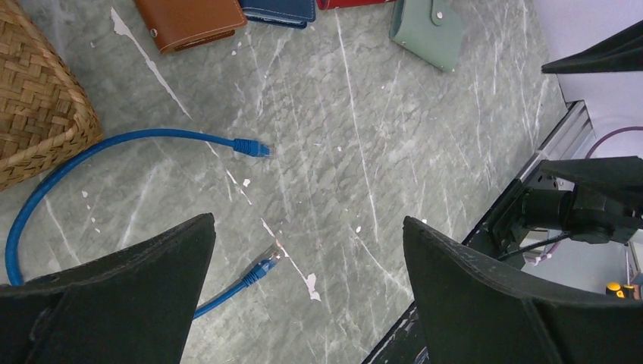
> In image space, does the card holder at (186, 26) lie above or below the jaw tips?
above
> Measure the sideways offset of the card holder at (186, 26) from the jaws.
10.6cm to the left
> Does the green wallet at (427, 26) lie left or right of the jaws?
right
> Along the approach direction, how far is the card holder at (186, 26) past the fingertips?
approx. 18.7cm
